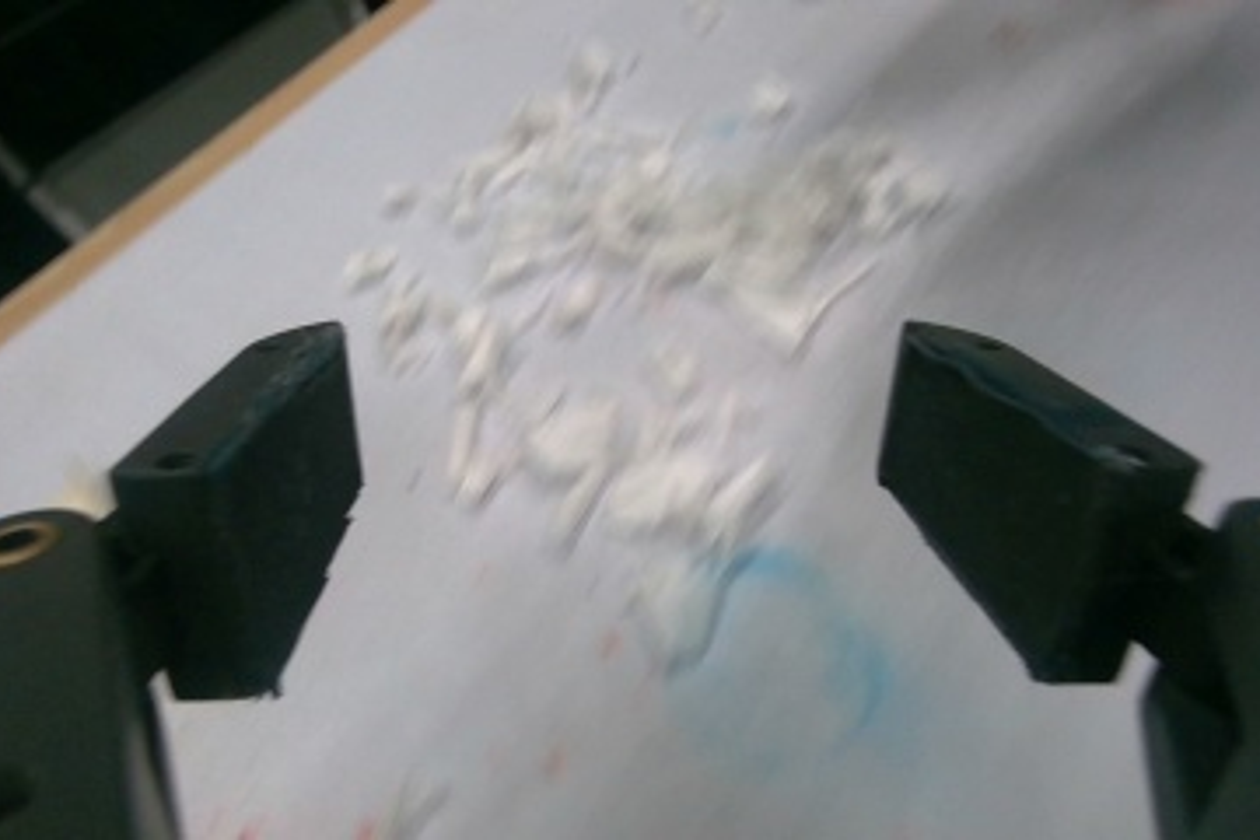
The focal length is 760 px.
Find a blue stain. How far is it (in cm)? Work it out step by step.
Location: (778, 698)
Opposite edges: (735, 763), (832, 593)
Apparent span = √((832 − 735)² + (763 − 593)²) = 196 px
True span ≈ 4.3 cm
Depth = focal length × true span / apparent span = 760 × 4.3 / 196 = 16.7 cm
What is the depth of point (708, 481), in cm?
19.8
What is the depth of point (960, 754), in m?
0.145
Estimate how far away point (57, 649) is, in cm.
5.7
